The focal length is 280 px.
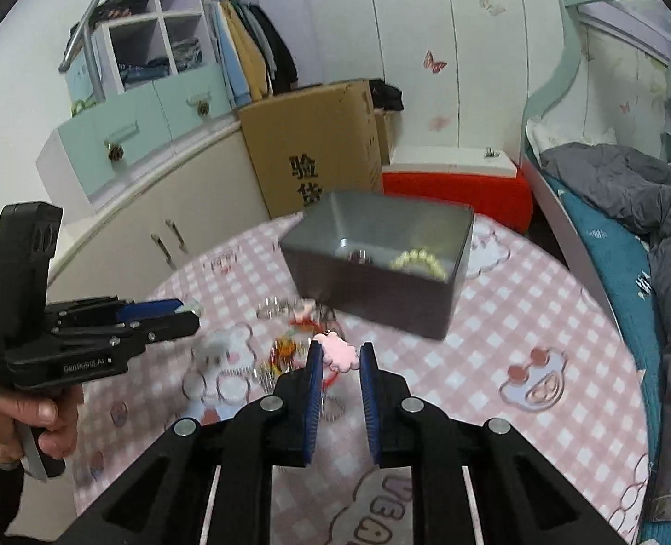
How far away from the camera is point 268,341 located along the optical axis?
0.786 feet

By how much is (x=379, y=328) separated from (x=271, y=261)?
0.159 metres

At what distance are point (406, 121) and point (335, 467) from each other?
1.608m

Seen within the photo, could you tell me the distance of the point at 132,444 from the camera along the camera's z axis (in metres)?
0.169

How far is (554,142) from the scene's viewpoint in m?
0.986

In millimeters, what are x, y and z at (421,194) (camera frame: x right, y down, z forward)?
(412, -377, 1288)

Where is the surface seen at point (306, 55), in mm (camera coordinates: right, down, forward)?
(-157, -1140, 1169)

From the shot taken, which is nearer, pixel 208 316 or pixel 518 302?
pixel 518 302

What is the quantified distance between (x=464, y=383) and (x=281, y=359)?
5.59 inches

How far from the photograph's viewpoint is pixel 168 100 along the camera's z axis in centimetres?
70.5

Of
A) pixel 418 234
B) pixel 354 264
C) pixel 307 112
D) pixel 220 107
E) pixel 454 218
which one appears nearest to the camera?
pixel 354 264

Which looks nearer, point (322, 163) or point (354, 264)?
point (354, 264)

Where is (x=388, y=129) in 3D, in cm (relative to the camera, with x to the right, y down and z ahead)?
(25.3, -69.8, 124.1)

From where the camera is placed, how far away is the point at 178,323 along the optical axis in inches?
6.69

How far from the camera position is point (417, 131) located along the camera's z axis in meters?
1.401

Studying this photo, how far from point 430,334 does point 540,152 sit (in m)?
1.347

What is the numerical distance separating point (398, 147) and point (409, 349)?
1491 millimetres

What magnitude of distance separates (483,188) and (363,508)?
1.345 meters

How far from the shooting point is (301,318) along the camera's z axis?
0.815 feet

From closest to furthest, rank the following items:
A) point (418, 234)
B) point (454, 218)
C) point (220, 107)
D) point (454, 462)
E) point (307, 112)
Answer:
point (454, 462) → point (454, 218) → point (418, 234) → point (307, 112) → point (220, 107)

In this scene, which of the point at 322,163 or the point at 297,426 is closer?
the point at 297,426

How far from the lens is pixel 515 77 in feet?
3.219

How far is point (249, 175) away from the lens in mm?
1056
